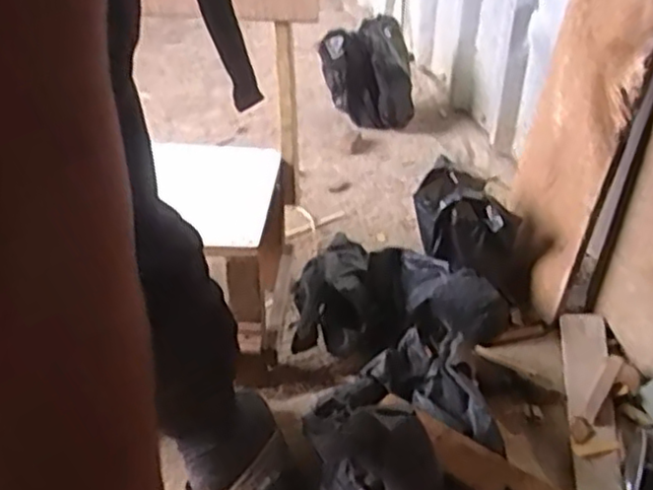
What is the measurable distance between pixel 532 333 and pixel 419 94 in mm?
1043

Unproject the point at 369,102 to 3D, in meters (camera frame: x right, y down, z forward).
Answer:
(0.105, -0.315, 1.607)

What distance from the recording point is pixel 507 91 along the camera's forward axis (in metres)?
1.457

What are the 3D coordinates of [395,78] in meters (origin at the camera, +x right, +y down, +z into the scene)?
(0.166, -0.374, 1.632)

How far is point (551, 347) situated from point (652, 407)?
157mm

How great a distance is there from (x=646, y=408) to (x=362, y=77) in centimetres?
100.4

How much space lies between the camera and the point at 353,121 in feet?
5.486

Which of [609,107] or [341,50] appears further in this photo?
[341,50]

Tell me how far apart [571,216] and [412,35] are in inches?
44.29

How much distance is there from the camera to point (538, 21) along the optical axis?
4.349ft

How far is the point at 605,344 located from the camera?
921mm

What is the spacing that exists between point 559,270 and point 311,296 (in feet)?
1.165

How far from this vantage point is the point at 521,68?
1399 mm

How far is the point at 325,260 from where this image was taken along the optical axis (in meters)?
1.029

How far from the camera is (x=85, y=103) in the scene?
7.46 inches

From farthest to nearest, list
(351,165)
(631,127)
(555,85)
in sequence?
(351,165) → (555,85) → (631,127)

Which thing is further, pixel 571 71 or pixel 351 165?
pixel 351 165

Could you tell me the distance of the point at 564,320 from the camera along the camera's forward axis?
963 mm

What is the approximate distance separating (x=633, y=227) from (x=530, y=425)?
12.22 inches

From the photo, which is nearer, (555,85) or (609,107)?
(609,107)

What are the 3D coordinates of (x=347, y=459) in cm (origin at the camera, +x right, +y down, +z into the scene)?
(2.2, 21.7, 68.0)

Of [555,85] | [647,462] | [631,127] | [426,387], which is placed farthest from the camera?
[555,85]

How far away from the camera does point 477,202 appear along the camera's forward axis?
3.285 ft
